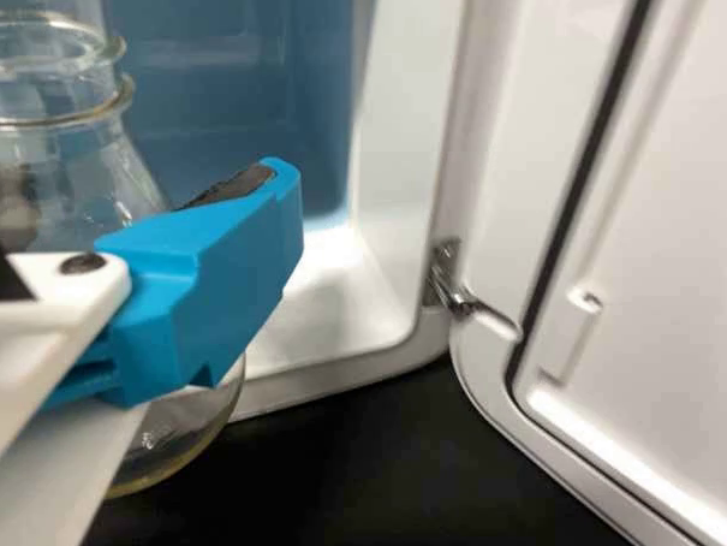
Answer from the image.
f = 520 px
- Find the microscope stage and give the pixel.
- microscope stage not visible
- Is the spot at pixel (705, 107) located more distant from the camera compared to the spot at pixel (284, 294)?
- no
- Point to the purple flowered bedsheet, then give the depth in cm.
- not found
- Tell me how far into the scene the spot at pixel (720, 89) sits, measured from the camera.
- 11.3 cm
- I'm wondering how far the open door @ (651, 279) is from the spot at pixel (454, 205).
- 6.3 cm
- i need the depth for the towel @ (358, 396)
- no towel visible
